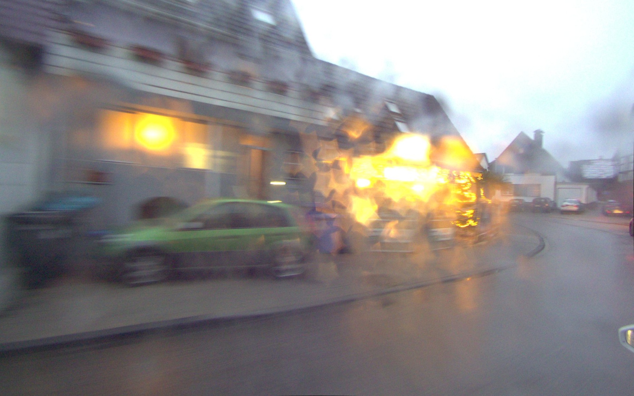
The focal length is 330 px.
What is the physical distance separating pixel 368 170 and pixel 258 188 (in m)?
4.70

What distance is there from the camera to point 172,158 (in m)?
8.48

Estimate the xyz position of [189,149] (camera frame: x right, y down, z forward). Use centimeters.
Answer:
(-349, -132, 874)

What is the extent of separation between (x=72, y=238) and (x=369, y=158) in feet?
23.7

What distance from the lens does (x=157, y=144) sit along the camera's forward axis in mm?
8300

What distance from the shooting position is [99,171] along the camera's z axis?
7.43 metres

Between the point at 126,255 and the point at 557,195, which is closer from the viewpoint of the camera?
the point at 126,255

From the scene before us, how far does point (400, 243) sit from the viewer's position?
30.3 ft

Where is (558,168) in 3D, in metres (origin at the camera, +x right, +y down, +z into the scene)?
(29.01, -3.77, 39.48)

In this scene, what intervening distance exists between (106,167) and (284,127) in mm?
4555

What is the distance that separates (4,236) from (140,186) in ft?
11.7

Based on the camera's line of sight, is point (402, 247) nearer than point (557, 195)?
Yes

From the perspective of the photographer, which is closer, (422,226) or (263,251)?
(263,251)

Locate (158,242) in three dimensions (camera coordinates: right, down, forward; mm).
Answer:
(-2605, 647, 5267)

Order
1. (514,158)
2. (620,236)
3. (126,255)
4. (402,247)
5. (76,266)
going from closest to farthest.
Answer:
(126,255), (76,266), (402,247), (620,236), (514,158)

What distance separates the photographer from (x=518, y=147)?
139ft

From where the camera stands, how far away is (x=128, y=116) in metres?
7.99

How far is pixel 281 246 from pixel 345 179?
3.60m

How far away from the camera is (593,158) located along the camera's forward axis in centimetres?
7352

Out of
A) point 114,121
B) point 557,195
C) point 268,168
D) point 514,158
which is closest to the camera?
point 114,121

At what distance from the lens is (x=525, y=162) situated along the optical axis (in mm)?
41627

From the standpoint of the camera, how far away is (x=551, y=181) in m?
39.5

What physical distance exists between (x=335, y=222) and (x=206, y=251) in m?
4.10
